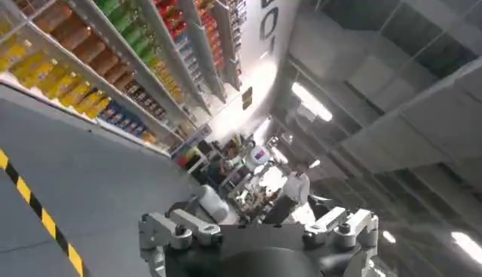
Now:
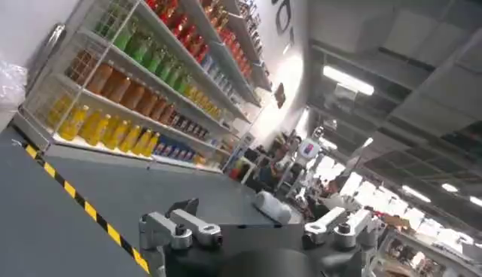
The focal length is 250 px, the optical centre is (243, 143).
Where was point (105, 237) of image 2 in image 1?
[9, 189]
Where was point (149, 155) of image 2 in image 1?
[94, 117]
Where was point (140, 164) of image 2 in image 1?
[81, 124]
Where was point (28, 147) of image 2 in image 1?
out of view
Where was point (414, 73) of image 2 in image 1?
[368, 112]
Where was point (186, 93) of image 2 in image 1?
[151, 65]
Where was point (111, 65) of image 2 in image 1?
[71, 6]
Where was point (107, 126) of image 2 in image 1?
[50, 72]
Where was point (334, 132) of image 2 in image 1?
[287, 146]
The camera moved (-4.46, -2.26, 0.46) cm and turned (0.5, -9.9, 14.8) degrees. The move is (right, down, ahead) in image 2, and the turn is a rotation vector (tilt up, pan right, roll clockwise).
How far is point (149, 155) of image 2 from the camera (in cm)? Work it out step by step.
Same point in image 1: (94, 117)
Lens distortion: small
Without the rotation = (94, 117) rotated by (-0.5, 9.9, -14.8) degrees = (146, 152)
Shift in x = 146 - 149 = -3 px, too small to triangulate
Estimated depth ≈ 234.6 cm
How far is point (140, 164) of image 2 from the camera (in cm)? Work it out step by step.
Same point in image 1: (81, 124)
Lens distortion: small
Without the rotation = (81, 124) rotated by (-0.5, 9.9, -14.8) degrees = (137, 161)
Shift in x = 137 - 140 = -3 px, too small to triangulate
Estimated depth ≈ 229.1 cm
